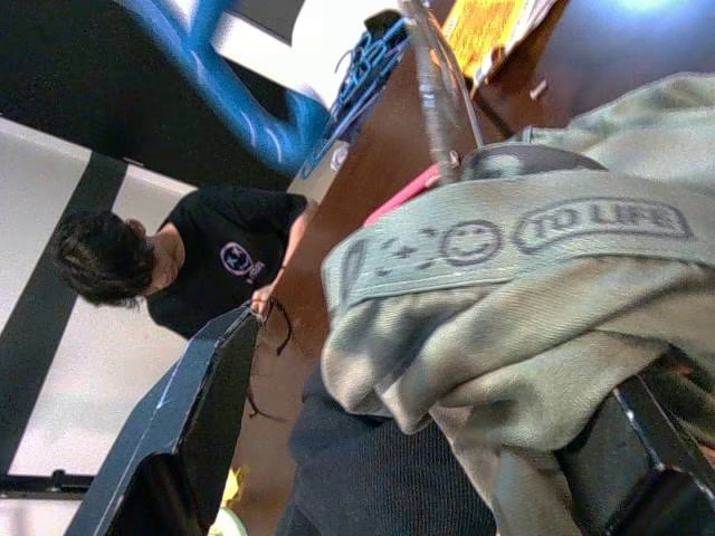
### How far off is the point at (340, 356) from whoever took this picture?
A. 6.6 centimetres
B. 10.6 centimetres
B.

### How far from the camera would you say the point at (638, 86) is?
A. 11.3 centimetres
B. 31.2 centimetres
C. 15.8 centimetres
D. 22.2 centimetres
D.

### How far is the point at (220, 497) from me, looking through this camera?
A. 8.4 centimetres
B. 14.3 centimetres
A.

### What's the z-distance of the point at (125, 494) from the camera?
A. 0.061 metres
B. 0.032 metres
A.

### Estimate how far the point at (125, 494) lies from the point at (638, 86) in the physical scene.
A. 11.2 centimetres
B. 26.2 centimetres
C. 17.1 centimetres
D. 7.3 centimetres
B.

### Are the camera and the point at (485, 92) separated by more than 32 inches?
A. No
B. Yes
A.

